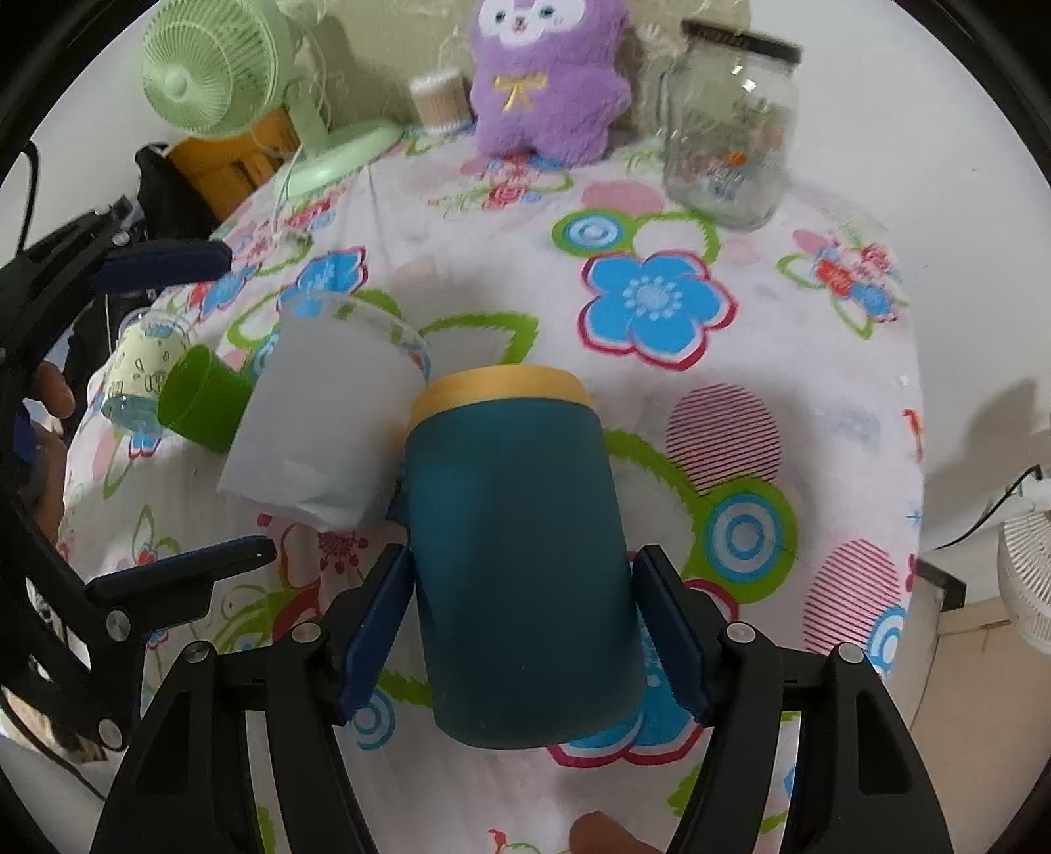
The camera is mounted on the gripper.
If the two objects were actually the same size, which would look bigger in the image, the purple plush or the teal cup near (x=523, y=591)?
the teal cup
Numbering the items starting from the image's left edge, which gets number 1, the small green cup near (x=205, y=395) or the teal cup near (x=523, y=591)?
the small green cup
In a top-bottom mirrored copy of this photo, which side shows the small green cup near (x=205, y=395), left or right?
left
